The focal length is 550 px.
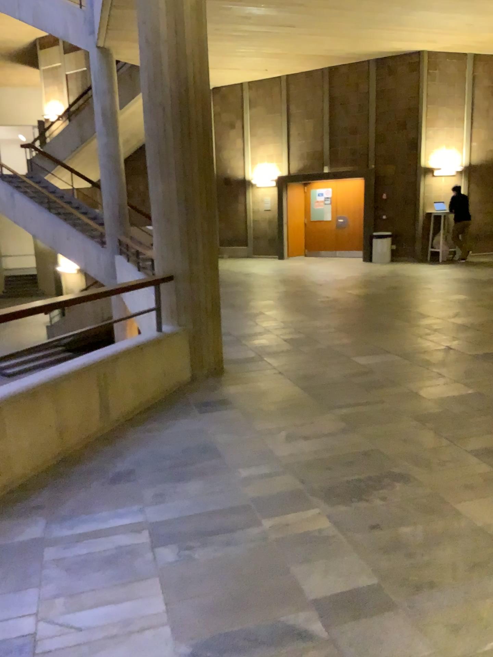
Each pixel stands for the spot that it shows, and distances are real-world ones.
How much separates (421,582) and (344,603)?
32 centimetres

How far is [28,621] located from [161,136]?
338cm

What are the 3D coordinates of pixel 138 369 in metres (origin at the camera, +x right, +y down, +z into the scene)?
(-0.78, 0.35, 3.99)

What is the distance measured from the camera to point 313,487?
2.77m

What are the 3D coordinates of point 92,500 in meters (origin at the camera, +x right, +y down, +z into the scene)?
(-0.76, 0.89, 2.72)

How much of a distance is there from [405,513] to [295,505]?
1.67ft

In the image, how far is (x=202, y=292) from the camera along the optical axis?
4613 millimetres

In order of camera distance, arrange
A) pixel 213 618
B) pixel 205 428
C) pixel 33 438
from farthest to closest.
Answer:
pixel 205 428
pixel 33 438
pixel 213 618

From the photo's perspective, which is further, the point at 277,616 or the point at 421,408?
the point at 421,408

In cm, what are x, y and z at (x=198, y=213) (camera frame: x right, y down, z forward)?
(-39, -88, 445)

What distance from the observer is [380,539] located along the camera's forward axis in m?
2.33

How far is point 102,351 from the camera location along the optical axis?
3.71 meters

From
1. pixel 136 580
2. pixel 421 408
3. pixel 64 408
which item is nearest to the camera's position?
pixel 136 580

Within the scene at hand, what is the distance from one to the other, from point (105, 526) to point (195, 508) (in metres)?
0.42

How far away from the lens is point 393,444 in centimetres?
324

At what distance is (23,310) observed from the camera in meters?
3.04

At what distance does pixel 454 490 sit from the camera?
2.70 m

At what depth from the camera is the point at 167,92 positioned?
13.7 feet

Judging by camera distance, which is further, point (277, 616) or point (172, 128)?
point (172, 128)

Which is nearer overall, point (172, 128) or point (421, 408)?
point (421, 408)

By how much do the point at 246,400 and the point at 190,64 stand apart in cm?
267

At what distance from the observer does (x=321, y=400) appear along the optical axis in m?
3.99

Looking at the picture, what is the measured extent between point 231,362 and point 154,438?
1.62 meters
